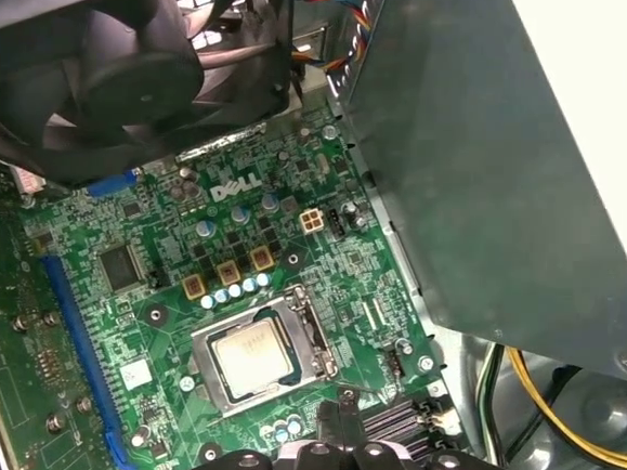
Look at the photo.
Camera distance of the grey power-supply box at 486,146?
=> ~12.3 cm
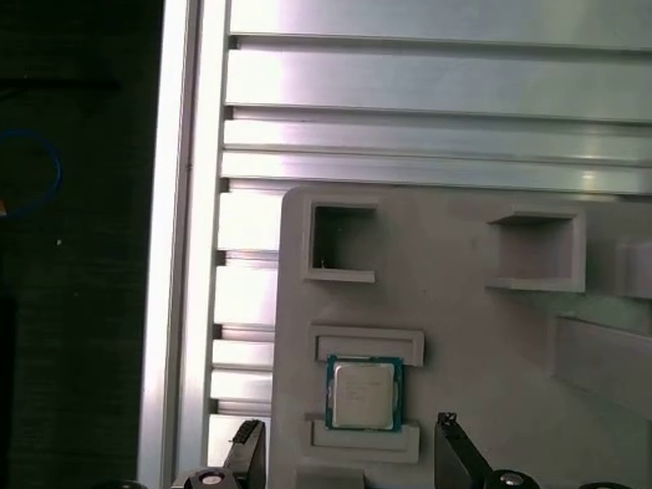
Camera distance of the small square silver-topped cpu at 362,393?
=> ~24.2 cm
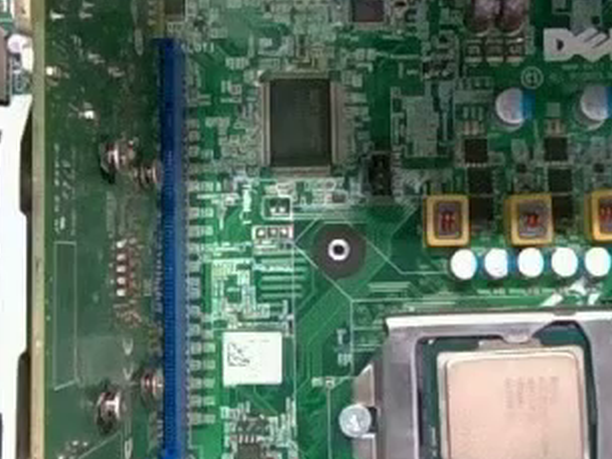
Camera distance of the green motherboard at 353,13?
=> ~18.2 cm
